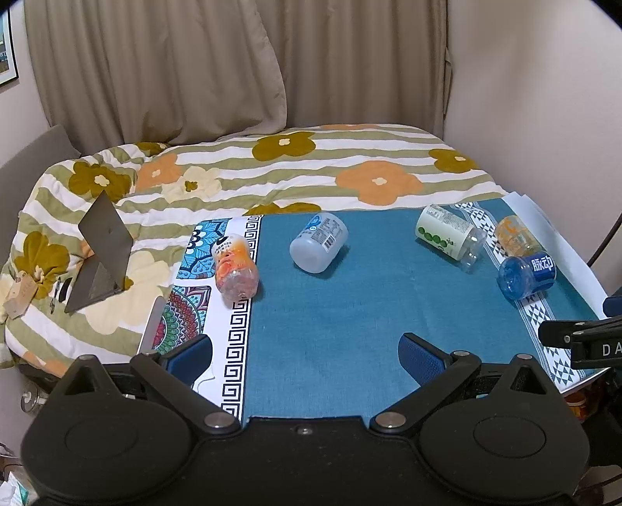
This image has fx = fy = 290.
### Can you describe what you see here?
Several plastic bottles lie on a patterned cloth in front of a bed with a floral striped quilt, with a black two-fingered gripper in the foreground and curtains behind.

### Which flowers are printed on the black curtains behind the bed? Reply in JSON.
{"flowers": null, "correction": "The curtains are plain beige-brown, not black, and have no flowers printed on them."}

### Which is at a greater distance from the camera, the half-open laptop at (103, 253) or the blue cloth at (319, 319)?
half-open laptop

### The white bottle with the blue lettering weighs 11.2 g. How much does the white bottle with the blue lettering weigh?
11.2 g

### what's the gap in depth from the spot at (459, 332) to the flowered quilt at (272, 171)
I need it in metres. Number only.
0.683

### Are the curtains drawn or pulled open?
Drawn shut

